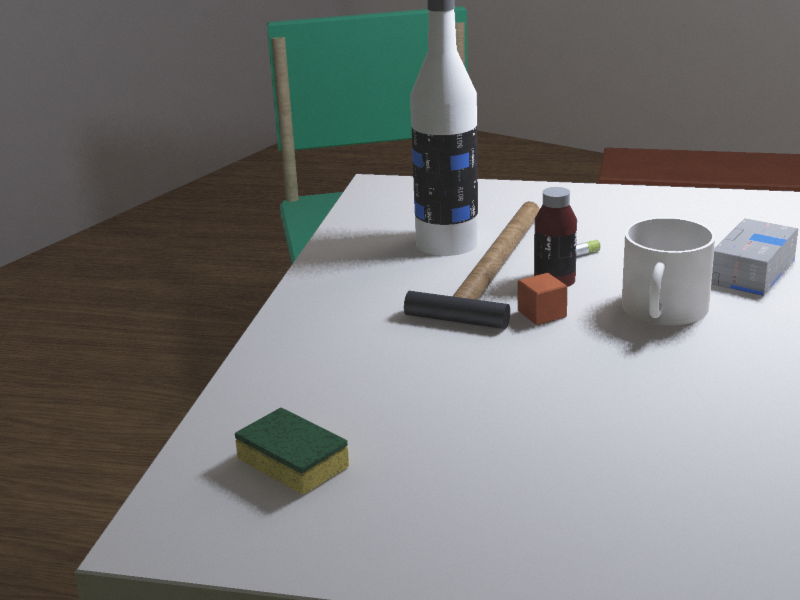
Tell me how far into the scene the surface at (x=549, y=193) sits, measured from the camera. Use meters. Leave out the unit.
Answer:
1.29
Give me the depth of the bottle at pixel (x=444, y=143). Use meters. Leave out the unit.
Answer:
1.35
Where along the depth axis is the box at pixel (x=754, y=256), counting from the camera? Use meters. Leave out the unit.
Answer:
1.28
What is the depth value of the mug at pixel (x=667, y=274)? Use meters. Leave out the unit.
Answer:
1.21
